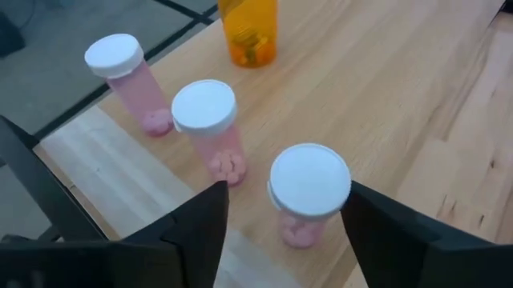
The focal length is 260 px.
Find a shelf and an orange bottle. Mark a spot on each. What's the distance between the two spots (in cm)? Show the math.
Shelf: pixel (384, 95), depth ≈ 18.1 cm
Orange bottle: pixel (250, 32), depth ≈ 18.0 cm
Difference in the image plane ≈ 10.3 cm
Depth difference = 18.1 - 18.0 = 0.1 cm
Total distance = √(difference in the image plane² + depth difference²) = √(10.3² + 0.1²) = 10.3 cm
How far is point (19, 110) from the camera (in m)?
1.660
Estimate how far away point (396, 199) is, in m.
0.289
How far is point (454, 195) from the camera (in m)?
0.286
